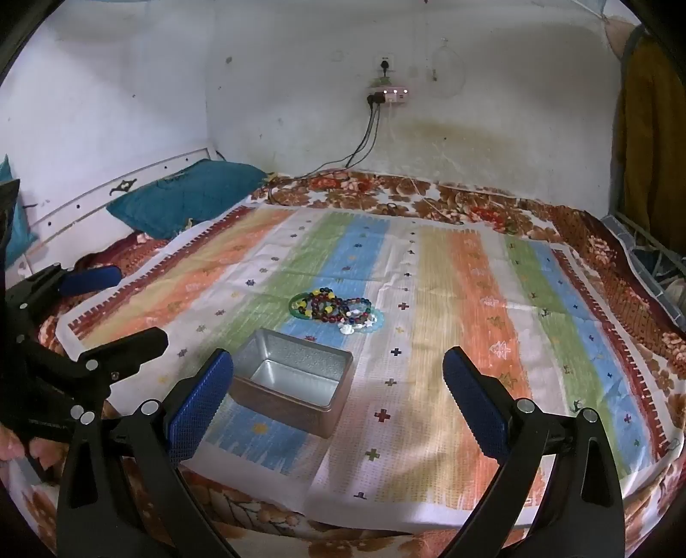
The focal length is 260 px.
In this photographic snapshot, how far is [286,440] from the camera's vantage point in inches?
10.44

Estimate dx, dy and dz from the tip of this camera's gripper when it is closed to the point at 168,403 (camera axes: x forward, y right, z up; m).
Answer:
(-0.062, -0.059, -0.005)

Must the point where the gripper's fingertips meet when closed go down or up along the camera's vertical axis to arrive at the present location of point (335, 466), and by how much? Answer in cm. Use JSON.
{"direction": "down", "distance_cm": 16.4}

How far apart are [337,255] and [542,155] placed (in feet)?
3.228

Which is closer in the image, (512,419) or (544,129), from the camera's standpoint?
(512,419)

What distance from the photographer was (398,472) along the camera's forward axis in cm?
22.6

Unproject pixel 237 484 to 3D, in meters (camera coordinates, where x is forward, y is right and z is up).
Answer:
(0.198, -0.110, -0.214)

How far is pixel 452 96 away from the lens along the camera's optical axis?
79.6 centimetres

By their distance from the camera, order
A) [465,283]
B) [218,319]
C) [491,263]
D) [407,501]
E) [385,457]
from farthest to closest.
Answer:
[491,263] > [465,283] > [218,319] > [385,457] > [407,501]

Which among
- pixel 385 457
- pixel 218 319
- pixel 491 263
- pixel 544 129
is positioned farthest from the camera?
pixel 544 129

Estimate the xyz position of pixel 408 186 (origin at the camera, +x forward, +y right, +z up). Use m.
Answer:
(1.009, 0.270, 0.385)

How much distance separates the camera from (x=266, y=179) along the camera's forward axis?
1.136m

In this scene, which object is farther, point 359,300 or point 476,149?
point 476,149

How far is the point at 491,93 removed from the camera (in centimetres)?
72.9

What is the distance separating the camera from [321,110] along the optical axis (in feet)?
3.240

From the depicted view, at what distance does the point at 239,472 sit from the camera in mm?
214

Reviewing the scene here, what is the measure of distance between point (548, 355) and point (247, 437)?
496 mm

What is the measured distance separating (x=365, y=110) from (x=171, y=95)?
96.1 centimetres

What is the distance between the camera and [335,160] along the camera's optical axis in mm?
1097

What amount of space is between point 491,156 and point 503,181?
11.9 centimetres

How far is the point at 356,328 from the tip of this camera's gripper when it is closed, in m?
0.311

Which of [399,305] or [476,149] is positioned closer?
[399,305]

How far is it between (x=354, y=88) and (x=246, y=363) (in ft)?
3.582

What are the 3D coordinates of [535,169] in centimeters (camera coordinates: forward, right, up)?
(82.6, 82.4, 47.2)

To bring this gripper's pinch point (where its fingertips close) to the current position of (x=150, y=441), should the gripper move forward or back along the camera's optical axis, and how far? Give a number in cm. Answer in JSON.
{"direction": "back", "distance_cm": 8.0}

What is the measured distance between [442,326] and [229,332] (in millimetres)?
370

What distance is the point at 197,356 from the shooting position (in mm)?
362
